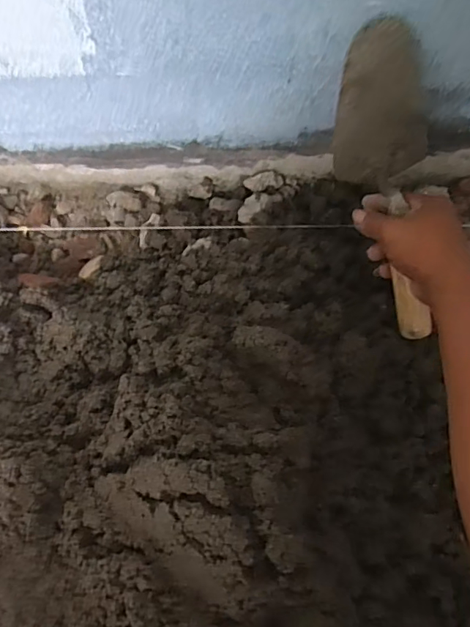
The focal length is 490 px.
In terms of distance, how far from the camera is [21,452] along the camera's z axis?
402 millimetres

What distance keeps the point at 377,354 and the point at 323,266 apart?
0.378 feet

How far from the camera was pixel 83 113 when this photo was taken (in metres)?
0.530

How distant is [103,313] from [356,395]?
265mm

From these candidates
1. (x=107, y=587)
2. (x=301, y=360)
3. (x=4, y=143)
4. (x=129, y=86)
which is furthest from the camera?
(x=4, y=143)

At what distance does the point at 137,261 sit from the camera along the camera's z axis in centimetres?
57.4

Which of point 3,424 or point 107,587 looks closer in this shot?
point 107,587

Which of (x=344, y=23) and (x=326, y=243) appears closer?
(x=344, y=23)

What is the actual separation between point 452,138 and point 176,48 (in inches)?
12.62

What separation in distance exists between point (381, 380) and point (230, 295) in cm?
17.0

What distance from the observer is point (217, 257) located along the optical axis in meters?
0.554

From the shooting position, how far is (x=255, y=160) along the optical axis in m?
0.597

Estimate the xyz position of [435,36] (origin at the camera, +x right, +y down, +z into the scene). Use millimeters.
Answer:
(182, -250, 447)

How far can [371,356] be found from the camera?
465 mm

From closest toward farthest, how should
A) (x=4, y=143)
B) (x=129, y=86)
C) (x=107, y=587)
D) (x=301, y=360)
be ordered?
(x=107, y=587), (x=301, y=360), (x=129, y=86), (x=4, y=143)

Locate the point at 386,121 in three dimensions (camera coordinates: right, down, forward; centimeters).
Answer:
(14.2, -17.9, 46.2)

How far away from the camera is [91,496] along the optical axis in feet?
1.287

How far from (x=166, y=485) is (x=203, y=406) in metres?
0.078

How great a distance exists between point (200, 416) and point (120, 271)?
219mm

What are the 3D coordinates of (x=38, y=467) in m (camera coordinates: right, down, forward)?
(-0.158, 0.124, 0.397)

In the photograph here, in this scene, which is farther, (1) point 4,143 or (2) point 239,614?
(1) point 4,143

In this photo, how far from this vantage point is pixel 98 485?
15.47 inches

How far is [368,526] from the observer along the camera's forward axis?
0.412 metres
